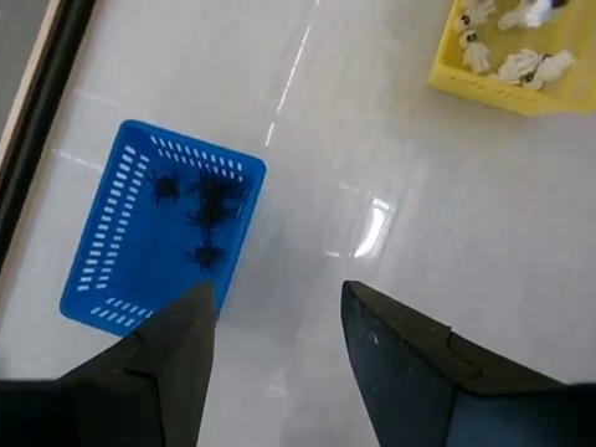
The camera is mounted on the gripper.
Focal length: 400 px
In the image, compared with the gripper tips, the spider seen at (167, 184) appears higher.
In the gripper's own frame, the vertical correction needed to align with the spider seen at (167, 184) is 3 cm down.
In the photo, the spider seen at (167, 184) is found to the left of the gripper.
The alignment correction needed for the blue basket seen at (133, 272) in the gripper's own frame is 10 cm left and 10 cm down.
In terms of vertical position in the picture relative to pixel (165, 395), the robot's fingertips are further up.
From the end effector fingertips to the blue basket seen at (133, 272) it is 26 cm.
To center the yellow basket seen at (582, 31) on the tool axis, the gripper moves 25 cm right and 9 cm up.
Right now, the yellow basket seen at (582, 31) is 36 cm from the gripper tips.
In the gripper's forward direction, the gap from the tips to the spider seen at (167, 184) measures 24 cm.
